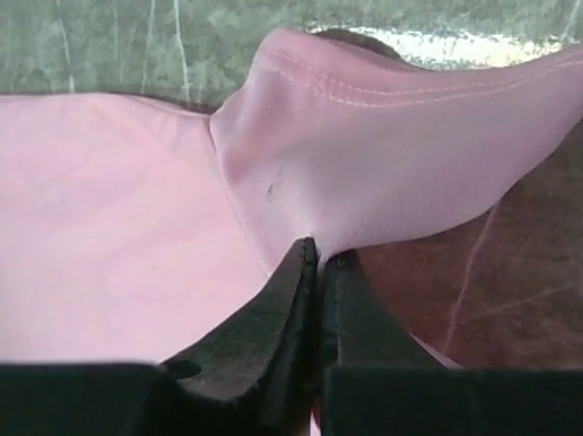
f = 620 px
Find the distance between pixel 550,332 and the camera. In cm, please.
roughly 22.5 cm

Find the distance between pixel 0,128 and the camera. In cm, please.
roughly 43.3 cm

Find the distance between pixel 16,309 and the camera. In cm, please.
roughly 47.2 cm

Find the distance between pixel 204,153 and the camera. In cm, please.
roughly 31.2 cm

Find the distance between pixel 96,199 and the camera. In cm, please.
roughly 38.1 cm

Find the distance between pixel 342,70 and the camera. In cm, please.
roughly 24.3 cm

